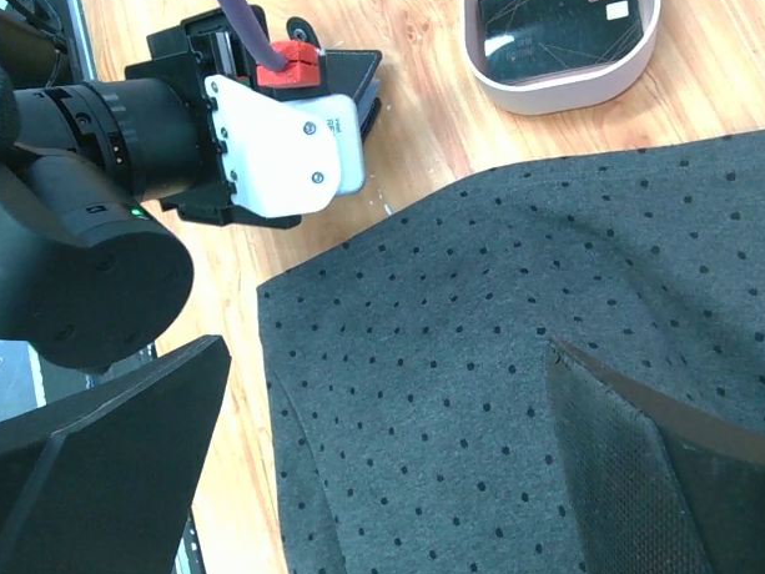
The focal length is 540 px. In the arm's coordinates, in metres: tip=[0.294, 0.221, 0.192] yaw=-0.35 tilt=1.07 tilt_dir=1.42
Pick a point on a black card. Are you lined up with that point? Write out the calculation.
Black card: pixel (562, 25)
Spot straight below the gripper: (477, 358)
Offset right in the picture: about 0.047 m
Offset up in the picture: about 0.189 m
Picture right, in the arm's axes = (cos(yaw), sin(yaw)) = (cos(-0.35), sin(-0.35)) = (0.939, -0.343)
Picture up, in the arm's axes = (-sin(yaw), cos(yaw)) = (0.343, 0.939)
Move = offset right * picture right + offset up * picture up = 0.047 * (0.939, -0.343) + 0.189 * (0.343, 0.939) = (0.109, 0.161) m
New position = tip + move = (0.294, 0.221) + (0.109, 0.161) = (0.403, 0.382) m
Length of the move = sqrt(0.109^2 + 0.161^2) = 0.194 m
Lined up (within 0.02 m)? 0.194 >= 0.02, so no
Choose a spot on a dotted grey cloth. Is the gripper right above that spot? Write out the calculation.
Dotted grey cloth: pixel (719, 258)
Spot straight below the gripper: (477, 358)
Offset right in the picture: about 0.114 m
Offset up in the picture: about 0.047 m
Picture right, in the arm's axes = (cos(yaw), sin(yaw)) = (cos(-0.35), sin(-0.35)) = (0.939, -0.343)
Picture up, in the arm's axes = (-sin(yaw), cos(yaw)) = (0.343, 0.939)
Move = offset right * picture right + offset up * picture up = 0.114 * (0.939, -0.343) + 0.047 * (0.343, 0.939) = (0.123, 0.005) m
New position = tip + move = (0.294, 0.221) + (0.123, 0.005) = (0.417, 0.226) m
Length of the move = sqrt(0.123^2 + 0.005^2) = 0.123 m
Lined up (within 0.02 m)? 0.123 >= 0.02, so no
